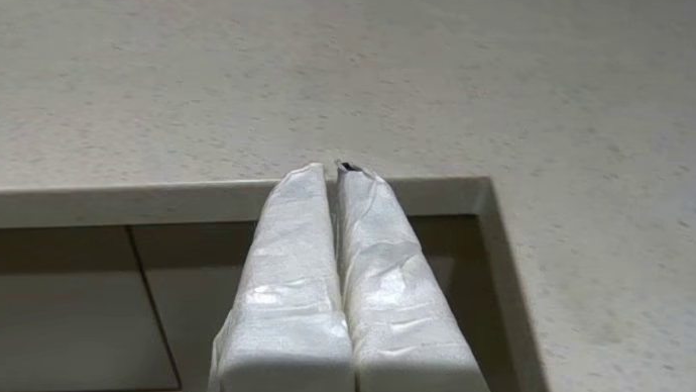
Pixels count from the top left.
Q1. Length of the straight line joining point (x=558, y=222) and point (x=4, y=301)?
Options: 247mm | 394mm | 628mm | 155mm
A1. 394mm

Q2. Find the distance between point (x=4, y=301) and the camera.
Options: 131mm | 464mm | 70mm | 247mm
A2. 464mm

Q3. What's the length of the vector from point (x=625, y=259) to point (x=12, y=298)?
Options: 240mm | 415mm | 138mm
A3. 415mm

